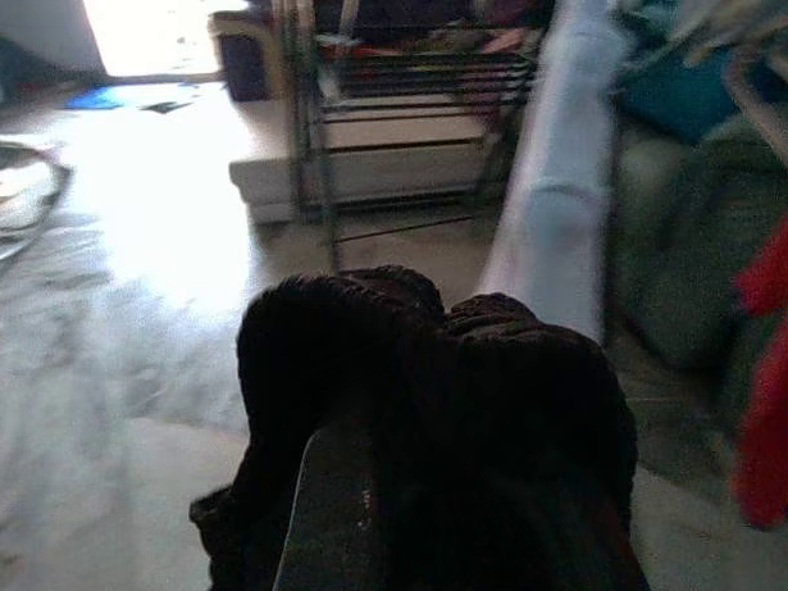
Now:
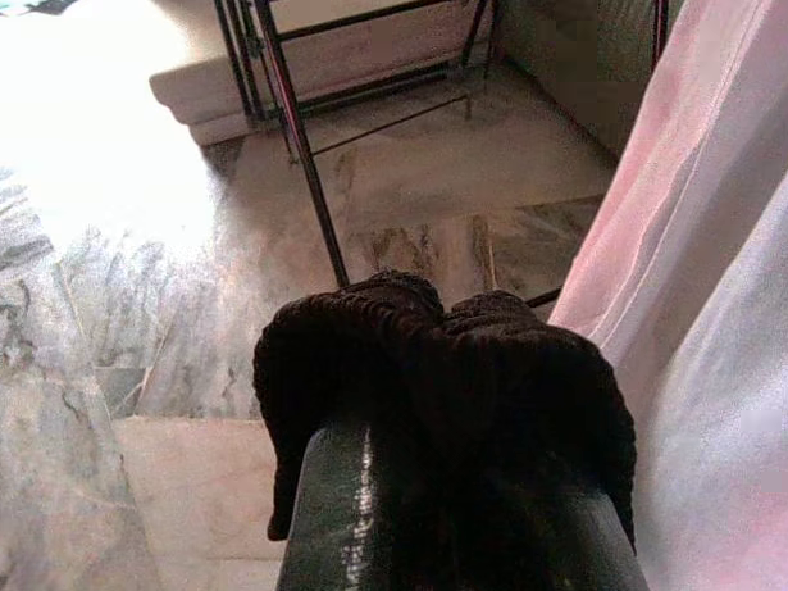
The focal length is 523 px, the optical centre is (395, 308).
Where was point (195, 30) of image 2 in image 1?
[267, 137]
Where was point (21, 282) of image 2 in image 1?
[77, 302]
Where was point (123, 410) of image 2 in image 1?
[135, 412]
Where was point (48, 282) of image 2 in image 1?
[99, 305]
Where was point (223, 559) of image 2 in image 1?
[191, 543]
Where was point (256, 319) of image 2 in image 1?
hidden
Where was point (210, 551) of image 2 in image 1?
[182, 535]
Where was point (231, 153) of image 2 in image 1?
[275, 232]
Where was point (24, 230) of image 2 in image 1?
[92, 264]
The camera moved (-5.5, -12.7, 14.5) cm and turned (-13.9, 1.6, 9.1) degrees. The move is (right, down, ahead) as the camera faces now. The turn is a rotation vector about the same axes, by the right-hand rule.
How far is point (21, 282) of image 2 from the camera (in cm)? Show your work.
Same point in image 1: (77, 302)
Lens distortion: small
Corrected for the turn = (77, 302) rotated by (13.9, -1.6, -9.1) degrees = (43, 226)
Shift in y = 226 - 282 = -56 px
Pixels from centre = 226 - 308 = -82 px
Depth = (focal length * move down - pixels from centre * move ahead) / shift = (523 * (-12.7) - (-82) * 14.5) / (-56) = (-6642.1 - (-1189)) / (-56) = -5453.1 / (-56) = 97.4 cm
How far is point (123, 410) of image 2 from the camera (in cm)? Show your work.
Same point in image 1: (135, 412)
Lens distortion: small
Corrected for the turn = (135, 412) rotated by (13.9, -1.6, -9.1) degrees = (134, 325)
Shift in y = 325 - 410 = -85 px
Pixels from centre = 325 - 308 = 17 px
Depth = (focal length * move down - pixels from centre * move ahead) / shift = (523 * (-12.7) - 17 * 14.5) / (-85) = (-6642.1 - 246.5) / (-85) = -6888.6 / (-85) = 81.0 cm
